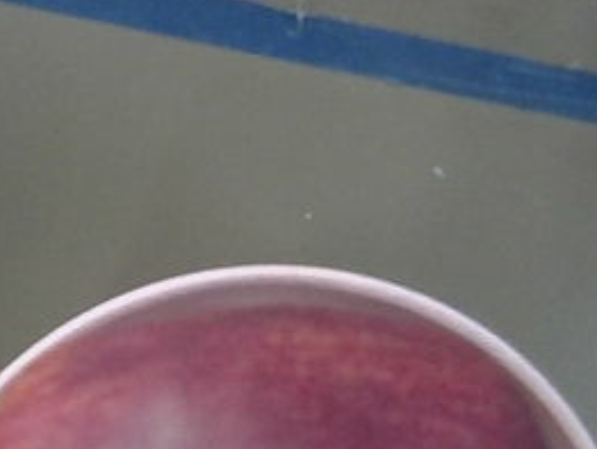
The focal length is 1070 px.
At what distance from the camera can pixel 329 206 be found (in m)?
0.218

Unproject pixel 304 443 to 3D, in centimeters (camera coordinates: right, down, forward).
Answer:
(0.1, 2.4, 11.7)

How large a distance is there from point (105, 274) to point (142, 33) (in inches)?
1.88

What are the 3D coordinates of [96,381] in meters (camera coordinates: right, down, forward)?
(-0.024, 0.019, 0.124)

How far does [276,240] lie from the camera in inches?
8.52

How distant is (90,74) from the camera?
0.683 ft

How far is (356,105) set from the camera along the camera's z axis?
219 millimetres

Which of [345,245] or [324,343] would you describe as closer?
[324,343]

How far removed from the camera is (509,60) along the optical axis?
0.225 meters

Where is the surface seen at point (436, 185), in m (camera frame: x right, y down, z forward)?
(0.027, -0.008, 0.222)

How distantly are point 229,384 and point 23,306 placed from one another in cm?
9.8

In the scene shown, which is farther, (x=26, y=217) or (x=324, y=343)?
(x=26, y=217)

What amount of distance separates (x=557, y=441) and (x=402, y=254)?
0.164 ft

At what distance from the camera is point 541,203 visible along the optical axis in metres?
0.227

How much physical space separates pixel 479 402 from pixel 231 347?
1.19 inches

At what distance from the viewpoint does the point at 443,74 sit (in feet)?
0.728

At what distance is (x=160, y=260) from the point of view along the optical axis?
21.2 centimetres

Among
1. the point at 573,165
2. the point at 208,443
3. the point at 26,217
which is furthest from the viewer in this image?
the point at 573,165

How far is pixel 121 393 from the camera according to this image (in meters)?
0.122

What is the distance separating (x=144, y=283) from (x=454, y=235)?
0.064m

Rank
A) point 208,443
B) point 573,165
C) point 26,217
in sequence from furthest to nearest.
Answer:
point 573,165
point 26,217
point 208,443

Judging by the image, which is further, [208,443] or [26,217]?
[26,217]

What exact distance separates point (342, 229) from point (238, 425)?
10.5cm
